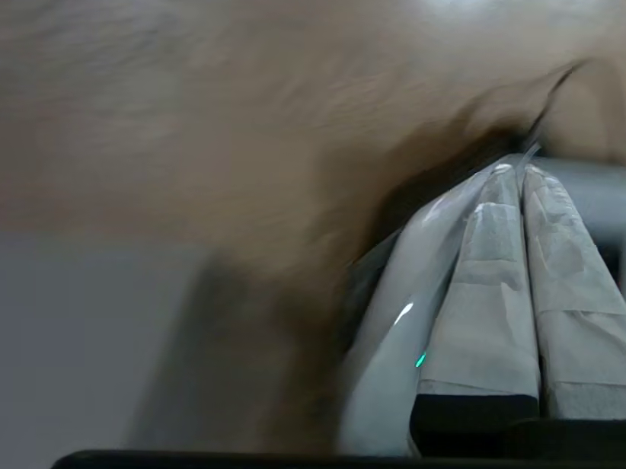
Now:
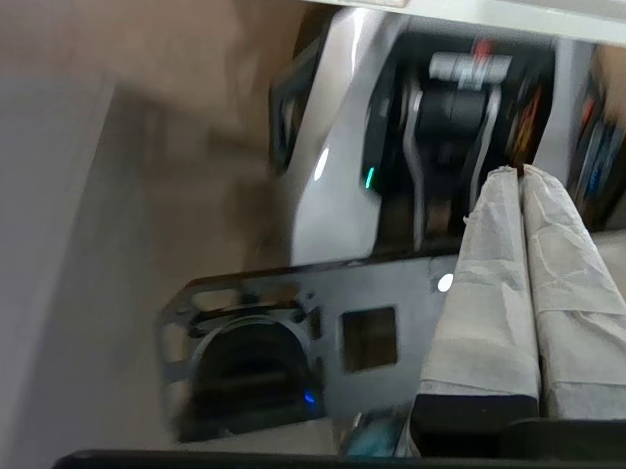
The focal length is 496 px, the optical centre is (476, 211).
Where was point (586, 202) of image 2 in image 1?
out of view
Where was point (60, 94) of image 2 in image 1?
[154, 264]
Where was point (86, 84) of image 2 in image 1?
[178, 254]
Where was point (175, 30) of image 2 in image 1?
[265, 207]
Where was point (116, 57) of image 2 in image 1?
[210, 229]
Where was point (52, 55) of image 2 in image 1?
[156, 227]
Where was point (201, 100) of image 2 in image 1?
[277, 268]
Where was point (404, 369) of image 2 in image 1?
out of view
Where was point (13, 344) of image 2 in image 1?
out of view
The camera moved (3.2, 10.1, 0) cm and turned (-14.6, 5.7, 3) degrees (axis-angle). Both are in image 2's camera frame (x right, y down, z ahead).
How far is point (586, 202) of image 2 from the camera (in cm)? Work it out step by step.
In image 1: out of view, so can't triangulate
Depth by eye ≈ 132.4 cm
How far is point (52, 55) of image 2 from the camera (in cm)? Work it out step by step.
In image 1: (156, 227)
Lens distortion: too large to triangulate
Depth by eye ≈ 78.6 cm
